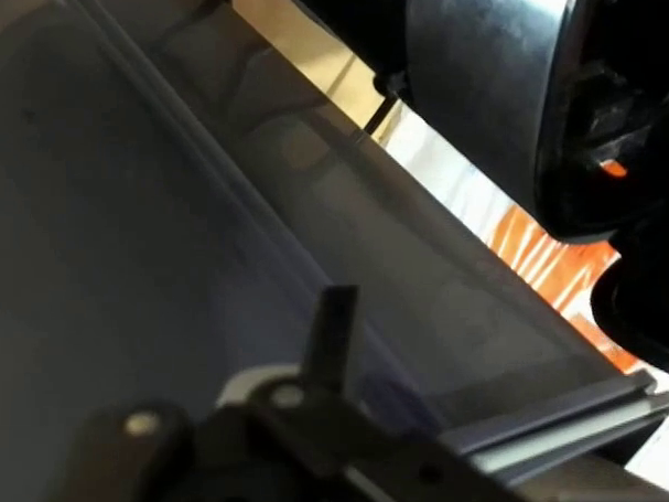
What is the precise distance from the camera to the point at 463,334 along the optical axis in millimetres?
246

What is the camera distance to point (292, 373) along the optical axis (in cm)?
12.3

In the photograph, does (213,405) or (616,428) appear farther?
(616,428)

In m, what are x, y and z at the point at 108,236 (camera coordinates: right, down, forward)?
(-0.058, -0.004, 0.217)

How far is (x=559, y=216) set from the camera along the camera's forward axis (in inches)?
8.44

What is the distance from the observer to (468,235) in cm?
30.4

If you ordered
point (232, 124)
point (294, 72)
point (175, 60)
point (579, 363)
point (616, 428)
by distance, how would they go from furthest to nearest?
point (294, 72)
point (175, 60)
point (232, 124)
point (579, 363)
point (616, 428)

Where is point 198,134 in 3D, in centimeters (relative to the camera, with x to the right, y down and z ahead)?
(-4.6, -4.0, 28.5)

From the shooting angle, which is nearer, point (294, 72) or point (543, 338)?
point (543, 338)

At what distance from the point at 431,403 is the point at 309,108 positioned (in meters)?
0.170

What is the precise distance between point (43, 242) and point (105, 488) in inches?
4.66

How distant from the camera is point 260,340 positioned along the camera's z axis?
0.680 feet

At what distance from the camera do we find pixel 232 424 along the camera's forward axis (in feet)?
0.386

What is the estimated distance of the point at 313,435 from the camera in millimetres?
107

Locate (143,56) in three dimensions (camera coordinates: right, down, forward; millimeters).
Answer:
(-72, -75, 318)

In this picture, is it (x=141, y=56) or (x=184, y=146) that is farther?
(x=141, y=56)

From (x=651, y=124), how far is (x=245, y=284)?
153 millimetres

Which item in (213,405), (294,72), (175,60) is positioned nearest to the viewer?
(213,405)

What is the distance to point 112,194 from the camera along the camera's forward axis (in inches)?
9.19

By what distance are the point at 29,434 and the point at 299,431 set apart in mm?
73

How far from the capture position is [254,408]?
0.114 m

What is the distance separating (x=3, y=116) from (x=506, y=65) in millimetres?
146

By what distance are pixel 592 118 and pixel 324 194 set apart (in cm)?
9.5
